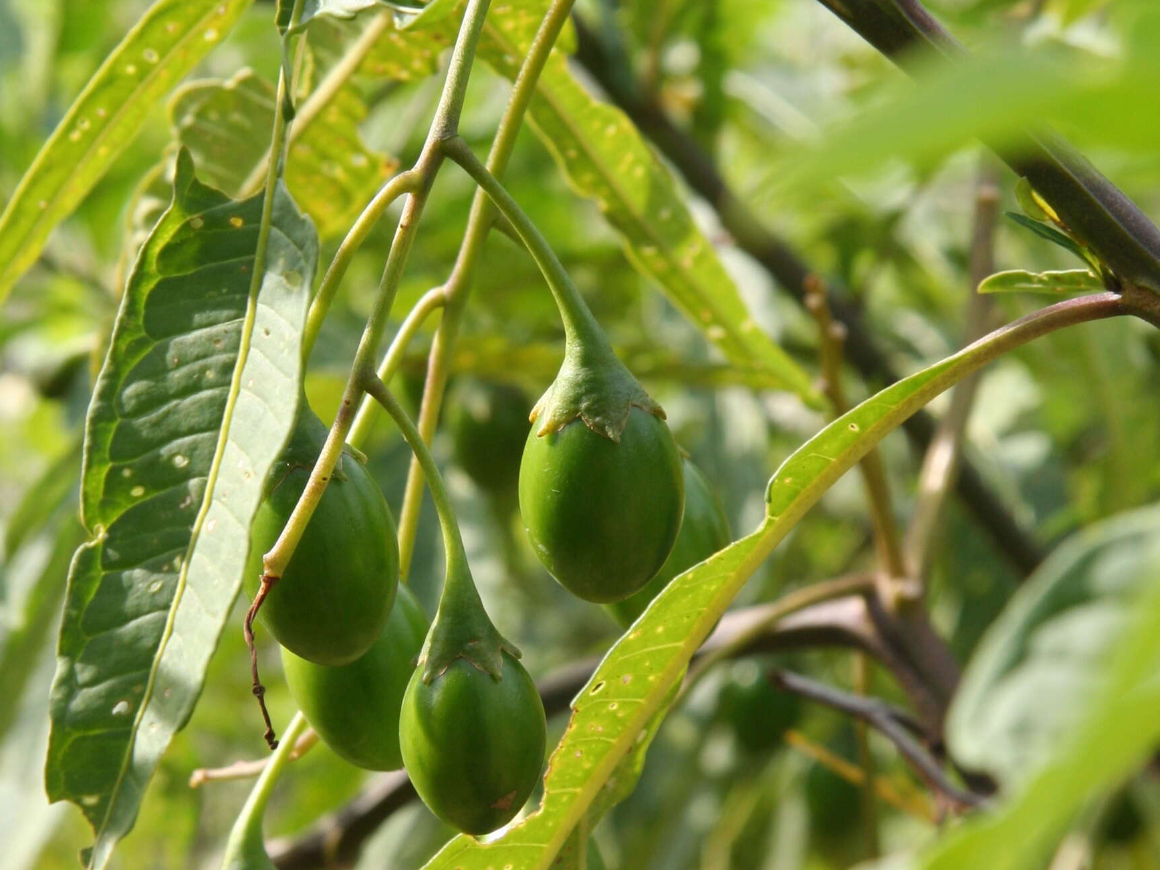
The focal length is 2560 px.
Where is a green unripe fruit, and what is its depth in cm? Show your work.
Location: (327, 554)
Opposite edges: (309, 408), (334, 667)
Span in the image = sqrt((334 - 309)**2 + (667 - 408)**2) = 260 px
Actual span ~ 2.7 cm
Distance from the camera = focal length * actual span / span in the image = 2560 * 2.7 / 260 = 26.6 cm
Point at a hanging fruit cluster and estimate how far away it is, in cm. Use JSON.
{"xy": [362, 562], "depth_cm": 26.9}
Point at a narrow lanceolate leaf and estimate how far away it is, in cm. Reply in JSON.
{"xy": [172, 485], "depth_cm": 27.5}
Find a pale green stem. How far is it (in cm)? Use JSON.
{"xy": [429, 170], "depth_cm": 25.7}
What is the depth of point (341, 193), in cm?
37.4
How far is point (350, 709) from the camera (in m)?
0.287
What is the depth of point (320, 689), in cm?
28.7
